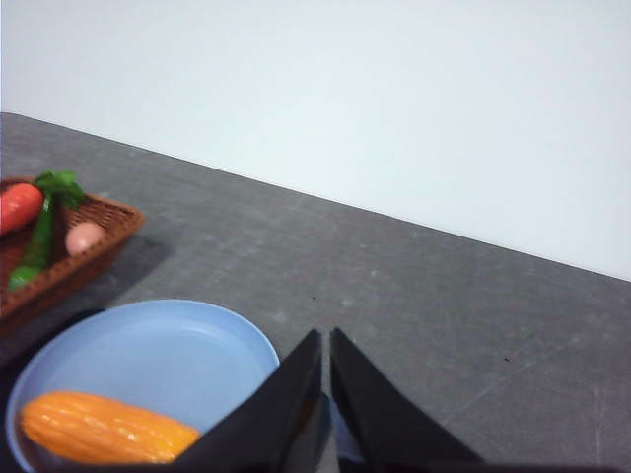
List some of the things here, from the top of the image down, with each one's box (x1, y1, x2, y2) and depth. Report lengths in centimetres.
- green leafy vegetable: [8, 170, 85, 292], 50.8 cm
- red tomato: [0, 183, 43, 236], 47.6 cm
- brown wicker basket: [0, 194, 144, 337], 41.2 cm
- pink egg: [65, 222, 105, 255], 46.7 cm
- light blue plate: [6, 300, 279, 473], 40.7 cm

